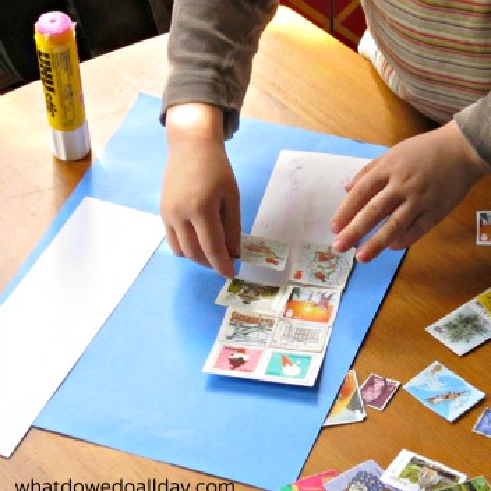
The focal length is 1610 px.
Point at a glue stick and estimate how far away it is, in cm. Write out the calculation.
Location: (62, 85)
Edges: (50, 13), (73, 161)
Size in pixels = √((73 − 50)² + (161 − 13)²) = 150 px
Actual size ≈ 11.1 cm
Depth = focal length × actual size / size in pixels = 1610 × 11.1 / 150 = 119.1 cm
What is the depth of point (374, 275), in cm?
117.2
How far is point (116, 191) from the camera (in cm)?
121.1
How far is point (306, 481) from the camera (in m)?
1.04
